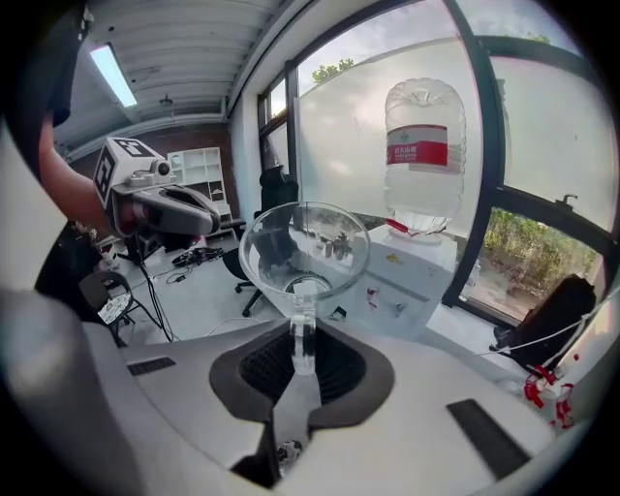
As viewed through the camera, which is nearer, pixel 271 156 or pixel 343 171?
pixel 343 171

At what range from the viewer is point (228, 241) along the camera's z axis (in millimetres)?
2767

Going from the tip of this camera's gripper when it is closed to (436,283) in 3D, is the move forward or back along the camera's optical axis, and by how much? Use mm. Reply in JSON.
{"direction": "forward", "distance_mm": 196}

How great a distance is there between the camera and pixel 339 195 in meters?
1.315

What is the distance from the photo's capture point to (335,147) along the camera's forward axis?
1.166 metres

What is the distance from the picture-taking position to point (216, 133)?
7.739 feet

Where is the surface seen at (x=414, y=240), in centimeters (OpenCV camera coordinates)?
(31.4, -1.1, 38.8)

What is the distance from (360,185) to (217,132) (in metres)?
3.324

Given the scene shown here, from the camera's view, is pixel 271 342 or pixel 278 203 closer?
pixel 271 342

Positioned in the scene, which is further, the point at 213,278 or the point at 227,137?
the point at 227,137

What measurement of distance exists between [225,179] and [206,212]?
3.414 meters

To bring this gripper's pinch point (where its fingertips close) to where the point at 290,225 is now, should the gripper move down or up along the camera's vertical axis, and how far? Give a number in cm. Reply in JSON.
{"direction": "up", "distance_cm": 7.0}

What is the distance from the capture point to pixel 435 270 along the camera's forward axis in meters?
0.299

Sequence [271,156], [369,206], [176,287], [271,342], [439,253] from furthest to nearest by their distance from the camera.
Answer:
[271,156], [176,287], [369,206], [439,253], [271,342]

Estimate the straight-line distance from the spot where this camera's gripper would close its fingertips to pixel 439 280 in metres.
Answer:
0.387

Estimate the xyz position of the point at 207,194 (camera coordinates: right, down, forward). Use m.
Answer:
(-2.098, -1.026, 2.558)

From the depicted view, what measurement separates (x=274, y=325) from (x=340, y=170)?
4.483ft

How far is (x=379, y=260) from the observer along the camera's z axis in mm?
428

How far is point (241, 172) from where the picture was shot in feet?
7.982

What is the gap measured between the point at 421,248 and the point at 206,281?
206.3 centimetres

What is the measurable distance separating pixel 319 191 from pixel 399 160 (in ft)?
4.032

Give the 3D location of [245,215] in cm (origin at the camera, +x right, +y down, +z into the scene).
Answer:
(-135.1, -60.1, 288.4)

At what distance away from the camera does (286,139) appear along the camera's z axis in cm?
171.6

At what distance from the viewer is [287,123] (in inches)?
56.15

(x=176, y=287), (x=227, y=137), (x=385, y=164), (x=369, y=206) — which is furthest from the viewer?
(x=227, y=137)

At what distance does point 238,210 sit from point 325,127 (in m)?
2.669

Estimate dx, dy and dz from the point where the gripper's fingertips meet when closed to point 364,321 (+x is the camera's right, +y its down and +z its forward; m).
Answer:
(0.242, 0.280, 0.461)
